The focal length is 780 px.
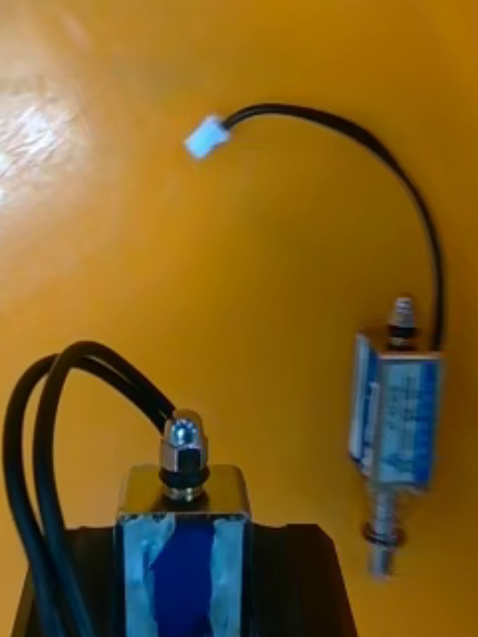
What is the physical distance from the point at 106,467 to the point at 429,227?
0.284 feet

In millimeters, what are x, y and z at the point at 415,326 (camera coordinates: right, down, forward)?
(36, 1, 165)

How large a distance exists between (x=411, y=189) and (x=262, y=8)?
0.049 meters

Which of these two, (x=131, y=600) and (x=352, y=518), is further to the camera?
(x=352, y=518)

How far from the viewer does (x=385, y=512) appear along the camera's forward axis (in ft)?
0.574

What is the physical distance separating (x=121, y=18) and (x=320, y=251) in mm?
63

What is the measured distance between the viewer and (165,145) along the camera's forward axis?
15.6 centimetres

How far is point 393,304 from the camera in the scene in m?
0.167

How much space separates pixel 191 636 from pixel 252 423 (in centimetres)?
7.9

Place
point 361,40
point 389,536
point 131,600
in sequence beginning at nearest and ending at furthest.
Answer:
point 131,600
point 361,40
point 389,536

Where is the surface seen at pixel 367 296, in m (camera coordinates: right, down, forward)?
(0.027, -0.005, 0.170)

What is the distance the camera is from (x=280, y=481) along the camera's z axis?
180 millimetres

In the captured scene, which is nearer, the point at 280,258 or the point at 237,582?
the point at 237,582

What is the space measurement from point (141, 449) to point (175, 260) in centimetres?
4.2

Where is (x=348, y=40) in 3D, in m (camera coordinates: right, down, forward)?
(0.022, -0.056, 0.153)

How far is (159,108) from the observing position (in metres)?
0.153

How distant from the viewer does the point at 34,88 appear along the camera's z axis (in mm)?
150

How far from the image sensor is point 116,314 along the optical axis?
165 mm

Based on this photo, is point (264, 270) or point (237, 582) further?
point (264, 270)

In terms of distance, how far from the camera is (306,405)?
17.6 centimetres

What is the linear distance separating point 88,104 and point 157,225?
29 millimetres

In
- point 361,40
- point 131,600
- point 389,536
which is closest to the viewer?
point 131,600

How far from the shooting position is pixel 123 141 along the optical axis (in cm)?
15.5
